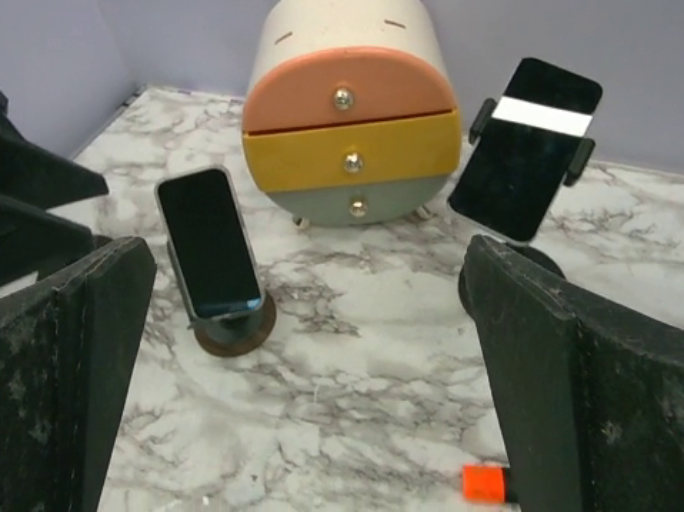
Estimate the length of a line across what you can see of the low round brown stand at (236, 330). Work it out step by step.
Actual size ≈ 8.7 cm
Edge pixels: (201, 345), (276, 315)
Size in the image = √((276 − 201)² + (345 − 315)²) = 81 px
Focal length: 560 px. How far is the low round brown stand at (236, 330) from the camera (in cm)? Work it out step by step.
Distance from the camera = focal length × actual size / size in the image = 560 × 8.7 / 81 = 60.1 cm
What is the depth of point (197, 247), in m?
0.549
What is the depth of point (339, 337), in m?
0.592
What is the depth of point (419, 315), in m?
0.596
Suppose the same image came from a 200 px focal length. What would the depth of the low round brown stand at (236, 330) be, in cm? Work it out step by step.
Distance from the camera = focal length × actual size / size in the image = 200 × 8.7 / 81 = 21.5 cm
